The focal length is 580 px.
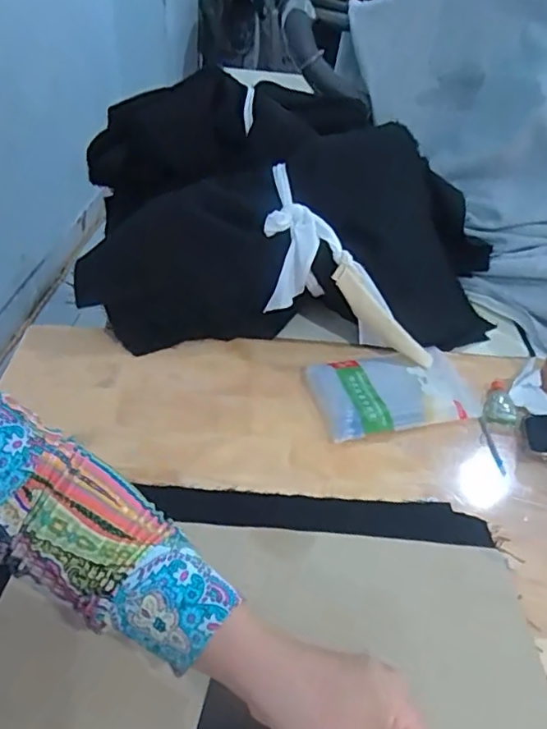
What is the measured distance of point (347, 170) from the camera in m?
0.778

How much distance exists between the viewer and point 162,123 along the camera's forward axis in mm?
805

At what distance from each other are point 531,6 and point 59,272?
1.604 m

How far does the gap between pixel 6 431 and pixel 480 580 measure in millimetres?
384

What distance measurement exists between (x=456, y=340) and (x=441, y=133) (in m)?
0.427

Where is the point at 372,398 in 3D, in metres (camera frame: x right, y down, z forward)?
(0.104, 0.036, 0.615)

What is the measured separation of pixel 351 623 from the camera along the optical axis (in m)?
0.449

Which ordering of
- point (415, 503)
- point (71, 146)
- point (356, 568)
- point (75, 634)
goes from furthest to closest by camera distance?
1. point (71, 146)
2. point (415, 503)
3. point (356, 568)
4. point (75, 634)

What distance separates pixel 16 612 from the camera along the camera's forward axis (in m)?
0.419

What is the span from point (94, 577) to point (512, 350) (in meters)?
0.588

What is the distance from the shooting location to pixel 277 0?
103.5cm

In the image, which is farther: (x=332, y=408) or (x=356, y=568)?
(x=332, y=408)

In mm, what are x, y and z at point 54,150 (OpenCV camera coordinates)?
(-768, -751, 2046)

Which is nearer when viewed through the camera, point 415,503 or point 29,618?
point 29,618

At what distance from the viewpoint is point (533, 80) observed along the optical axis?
811 mm

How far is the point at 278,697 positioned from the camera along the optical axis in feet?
1.063

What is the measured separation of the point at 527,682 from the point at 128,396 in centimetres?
43.6

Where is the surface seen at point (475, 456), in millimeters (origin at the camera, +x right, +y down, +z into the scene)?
(205, 94, 593)

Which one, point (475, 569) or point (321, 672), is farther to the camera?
point (475, 569)

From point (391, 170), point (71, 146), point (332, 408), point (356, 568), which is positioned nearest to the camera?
point (356, 568)

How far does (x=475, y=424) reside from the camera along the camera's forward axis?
2.035 feet

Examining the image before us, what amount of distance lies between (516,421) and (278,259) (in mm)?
317

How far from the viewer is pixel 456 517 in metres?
0.537
